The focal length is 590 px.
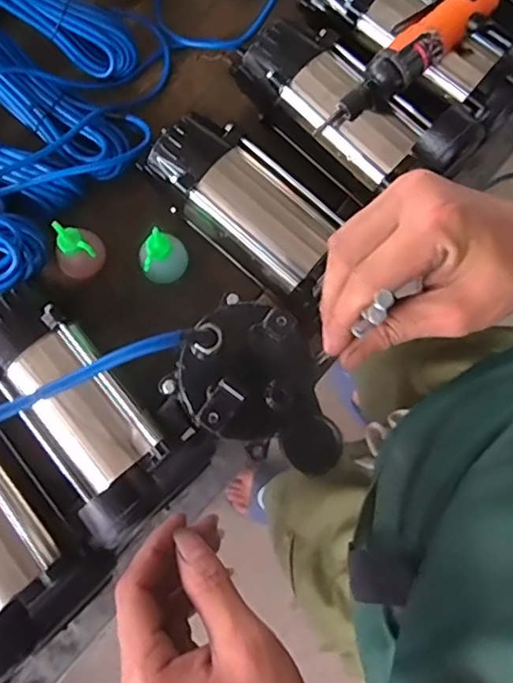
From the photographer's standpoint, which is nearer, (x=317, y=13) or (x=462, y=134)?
(x=462, y=134)

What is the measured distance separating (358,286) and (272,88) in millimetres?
356

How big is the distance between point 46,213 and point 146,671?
0.434m

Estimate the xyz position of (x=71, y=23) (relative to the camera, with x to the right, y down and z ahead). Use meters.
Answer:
(-0.192, -0.334, 0.566)

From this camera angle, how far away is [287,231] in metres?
0.549

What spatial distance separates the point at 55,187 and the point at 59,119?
0.260ft

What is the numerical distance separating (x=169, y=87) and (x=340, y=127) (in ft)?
0.699

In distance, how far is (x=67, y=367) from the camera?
1.737 ft

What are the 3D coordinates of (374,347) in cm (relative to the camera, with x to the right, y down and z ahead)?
(5.9, 0.0, 31.2)

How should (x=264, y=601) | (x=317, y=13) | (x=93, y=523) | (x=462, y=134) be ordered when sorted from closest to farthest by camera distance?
(x=93, y=523)
(x=462, y=134)
(x=317, y=13)
(x=264, y=601)

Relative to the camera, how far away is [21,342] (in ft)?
1.696

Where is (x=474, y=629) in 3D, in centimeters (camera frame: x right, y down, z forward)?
(10.9, 14.2, 33.6)

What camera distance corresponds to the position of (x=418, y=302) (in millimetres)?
307

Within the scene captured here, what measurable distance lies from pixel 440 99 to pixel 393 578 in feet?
1.459

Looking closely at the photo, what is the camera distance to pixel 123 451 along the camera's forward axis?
1.712 feet

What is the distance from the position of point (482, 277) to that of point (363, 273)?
56 millimetres

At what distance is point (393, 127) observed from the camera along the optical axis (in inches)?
21.97

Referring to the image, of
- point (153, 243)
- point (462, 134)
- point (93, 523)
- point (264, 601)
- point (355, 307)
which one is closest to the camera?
point (355, 307)

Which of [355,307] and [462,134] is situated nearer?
[355,307]

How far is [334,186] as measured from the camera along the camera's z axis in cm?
62.1

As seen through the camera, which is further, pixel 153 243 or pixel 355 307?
pixel 153 243

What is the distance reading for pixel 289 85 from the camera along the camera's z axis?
0.558m

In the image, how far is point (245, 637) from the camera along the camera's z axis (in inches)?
11.74
